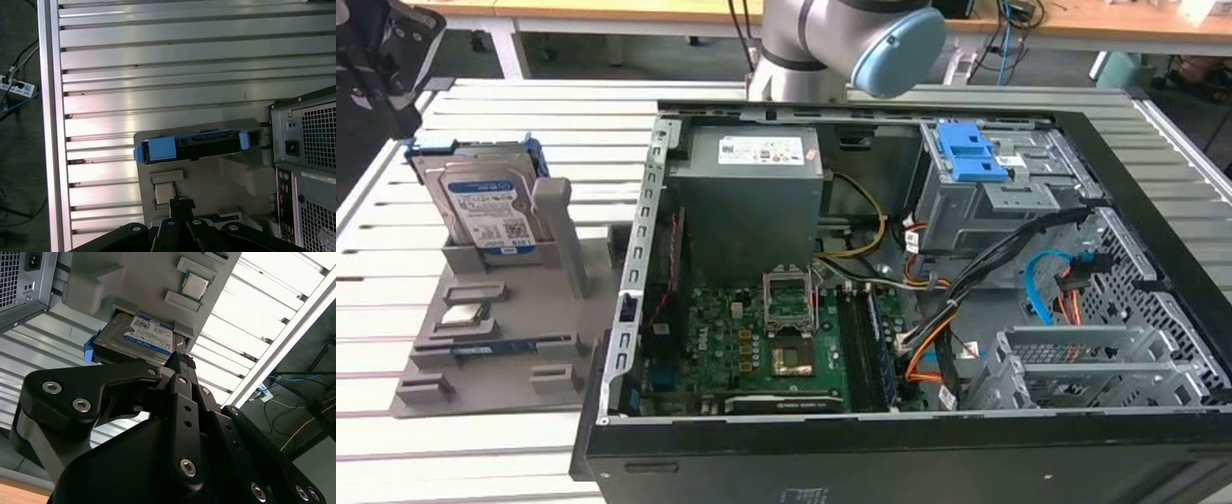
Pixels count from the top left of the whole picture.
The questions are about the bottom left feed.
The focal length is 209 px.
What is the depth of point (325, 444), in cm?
156.8
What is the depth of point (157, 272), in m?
0.299
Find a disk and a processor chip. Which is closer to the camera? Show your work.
Disk: at (141, 336), depth ≈ 25.4 cm
Processor chip: at (194, 286), depth ≈ 29.8 cm
Comparison: 25.4 < 29.8
Answer: disk
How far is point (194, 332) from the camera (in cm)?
34.5
